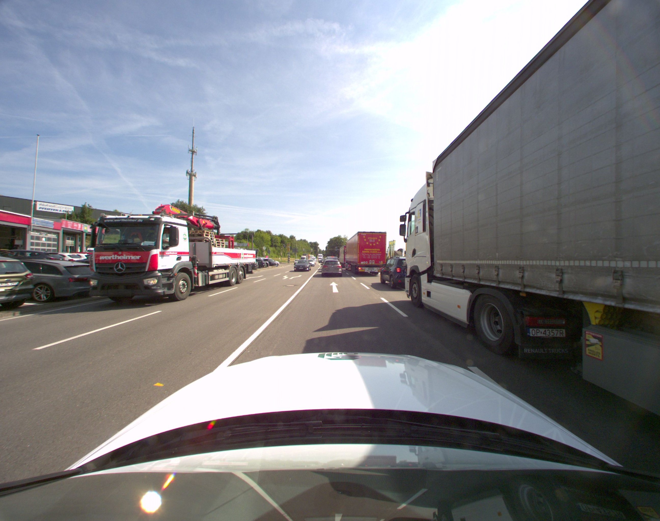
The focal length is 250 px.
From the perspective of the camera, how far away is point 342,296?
9859mm

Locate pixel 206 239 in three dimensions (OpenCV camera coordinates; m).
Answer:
(-6.43, -0.99, 12.39)

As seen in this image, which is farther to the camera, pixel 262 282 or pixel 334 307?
pixel 262 282

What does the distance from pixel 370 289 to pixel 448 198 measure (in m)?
7.37

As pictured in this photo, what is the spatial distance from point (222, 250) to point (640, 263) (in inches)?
534

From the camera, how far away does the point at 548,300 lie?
3.59m

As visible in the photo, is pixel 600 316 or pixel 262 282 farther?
pixel 262 282

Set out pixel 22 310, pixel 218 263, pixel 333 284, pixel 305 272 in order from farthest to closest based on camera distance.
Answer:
pixel 305 272 > pixel 333 284 > pixel 218 263 > pixel 22 310

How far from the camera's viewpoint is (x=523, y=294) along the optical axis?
11.6 ft

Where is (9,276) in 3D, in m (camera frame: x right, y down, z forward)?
(-9.42, 0.50, 7.15)

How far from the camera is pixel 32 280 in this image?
778 cm

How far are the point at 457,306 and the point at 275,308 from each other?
512 cm

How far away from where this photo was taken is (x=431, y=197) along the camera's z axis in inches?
271

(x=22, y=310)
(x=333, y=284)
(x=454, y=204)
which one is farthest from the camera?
(x=333, y=284)

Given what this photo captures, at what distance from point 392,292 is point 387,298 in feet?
5.81

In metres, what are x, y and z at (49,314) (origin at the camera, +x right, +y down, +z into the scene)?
(-8.39, 1.60, 7.26)

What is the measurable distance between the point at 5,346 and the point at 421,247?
30.1 ft

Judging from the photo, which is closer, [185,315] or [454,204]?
[454,204]

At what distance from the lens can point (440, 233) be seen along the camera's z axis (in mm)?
5871

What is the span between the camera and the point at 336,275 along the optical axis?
21.6 metres

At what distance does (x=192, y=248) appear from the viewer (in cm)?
1027

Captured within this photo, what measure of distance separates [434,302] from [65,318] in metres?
9.89

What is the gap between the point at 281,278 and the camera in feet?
62.1
